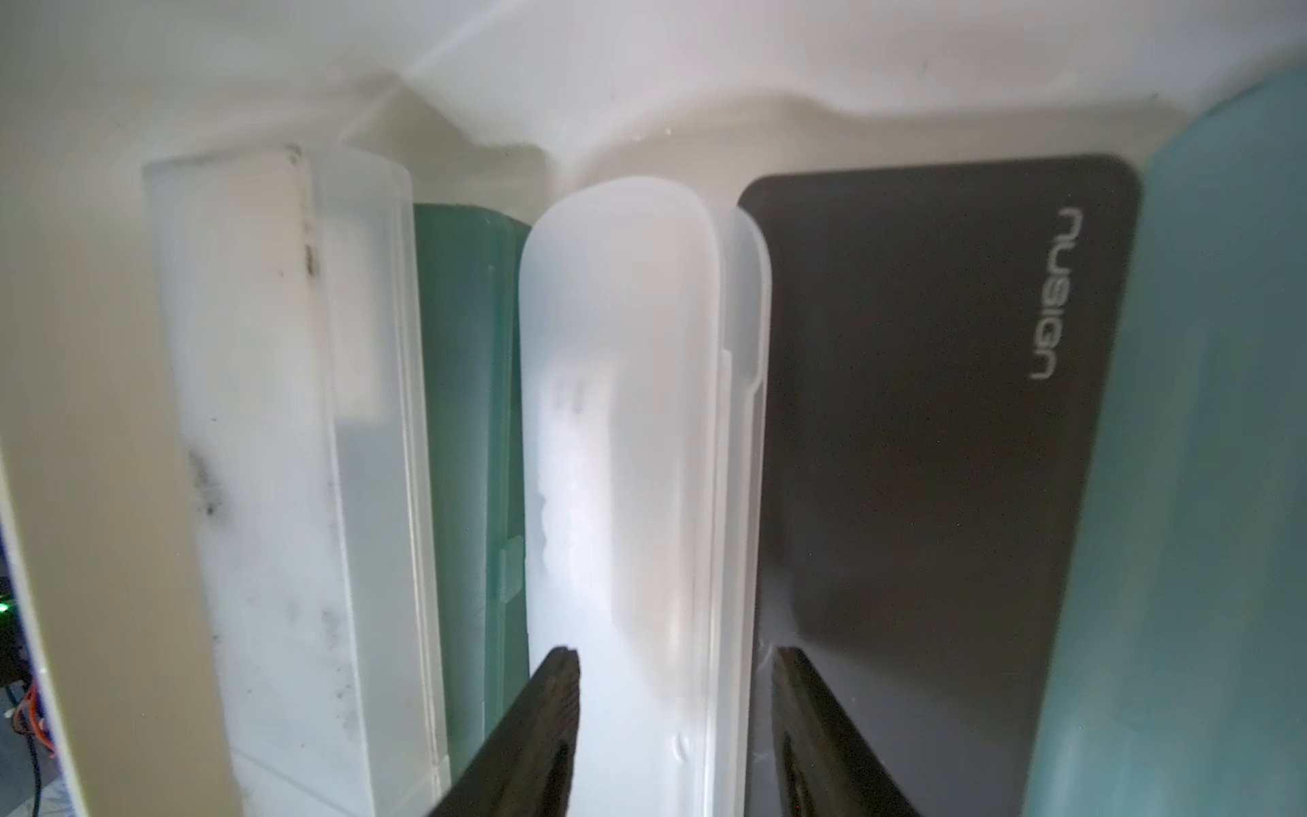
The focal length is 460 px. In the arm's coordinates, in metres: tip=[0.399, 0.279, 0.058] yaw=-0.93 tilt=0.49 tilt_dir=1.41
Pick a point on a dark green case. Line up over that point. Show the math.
Dark green case: pixel (467, 389)
Where the gripper would land: (696, 620)
Gap right in the image ≈ -0.073 m
Gap up in the image ≈ 0.051 m
Image right, in the arm's axes = (cos(yaw), sin(yaw)) = (cos(-0.93), sin(-0.93)) = (0.598, -0.802)
Image up, in the arm's axes = (-sin(yaw), cos(yaw)) = (0.802, 0.598)
Move = gap right · image right + gap up · image up = -0.073 · (0.598, -0.802) + 0.051 · (0.802, 0.598) = (-0.003, 0.089) m
Target = tip + move = (0.399, 0.279) + (-0.003, 0.089) = (0.396, 0.368) m
Distance to move = √((-0.003)² + 0.089²) = 0.089 m
Lined up to begin with (within 0.02 m)? 0.089 ≥ 0.02, so no
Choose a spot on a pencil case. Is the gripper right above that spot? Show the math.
Pencil case: pixel (621, 424)
Where the gripper would land: (696, 620)
Gap right in the image ≈ -0.019 m
Gap up in the image ≈ 0.044 m
Image right, in the arm's axes = (cos(yaw), sin(yaw)) = (cos(-0.93), sin(-0.93)) = (0.598, -0.802)
Image up, in the arm's axes = (-sin(yaw), cos(yaw)) = (0.802, 0.598)
Move = gap right · image right + gap up · image up = -0.019 · (0.598, -0.802) + 0.044 · (0.802, 0.598) = (0.024, 0.042) m
Target = tip + move = (0.399, 0.279) + (0.024, 0.042) = (0.423, 0.321) m
Distance to move = √(0.024² + 0.042²) = 0.048 m
Lined up (within 0.02 m)? 0.048 ≥ 0.02, so no
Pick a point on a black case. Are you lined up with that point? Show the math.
Black case: pixel (920, 424)
Where the gripper would land: (696, 620)
Gap right in the image ≈ 0.046 m
Gap up in the image ≈ 0.048 m
Image right, in the arm's axes = (cos(yaw), sin(yaw)) = (cos(-0.93), sin(-0.93)) = (0.598, -0.802)
Image up, in the arm's axes = (-sin(yaw), cos(yaw)) = (0.802, 0.598)
Move = gap right · image right + gap up · image up = 0.046 · (0.598, -0.802) + 0.048 · (0.802, 0.598) = (0.066, -0.008) m
Target = tip + move = (0.399, 0.279) + (0.066, -0.008) = (0.465, 0.271) m
Distance to move = √(0.066² + (-0.008)²) = 0.066 m
Lined up (within 0.02 m)? 0.066 ≥ 0.02, so no
